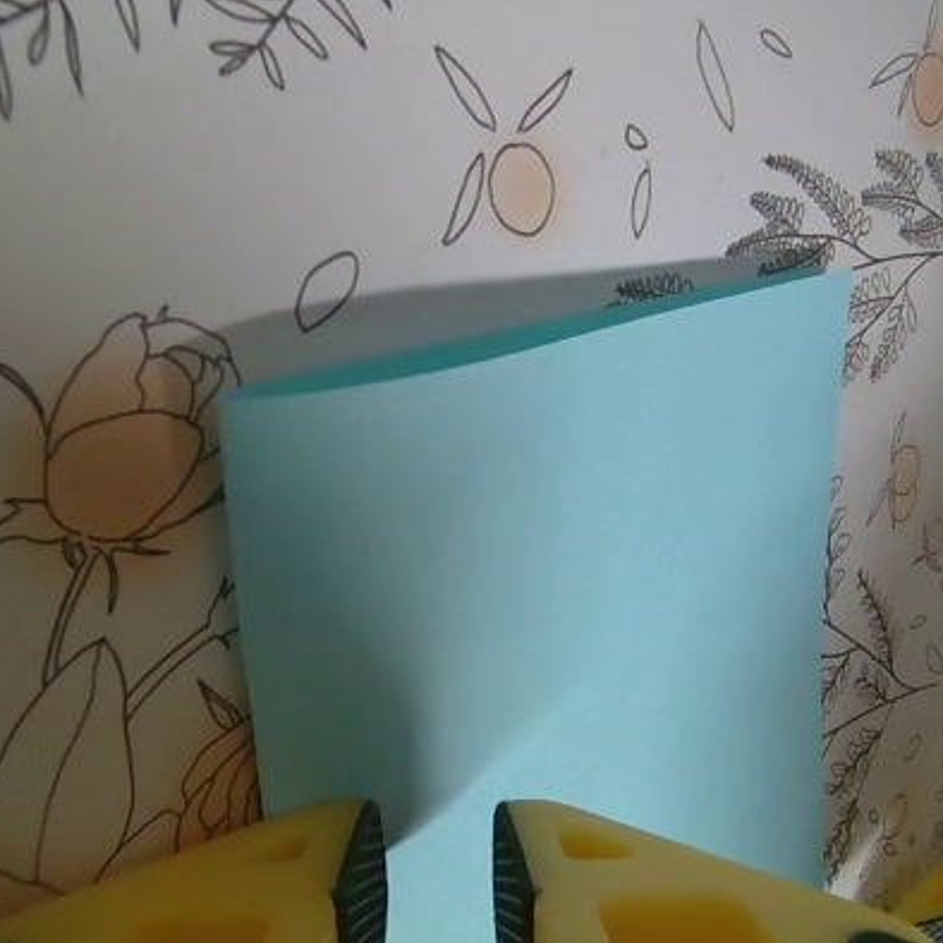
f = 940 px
The arm's lateral step to align the jaws with the light blue paper seen at column 530, row 551 is 0.01 m to the right.
Viewed through the wrist-mounted camera, the light blue paper seen at column 530, row 551 is displaced vertically from the gripper's boresight by 0.02 m up.
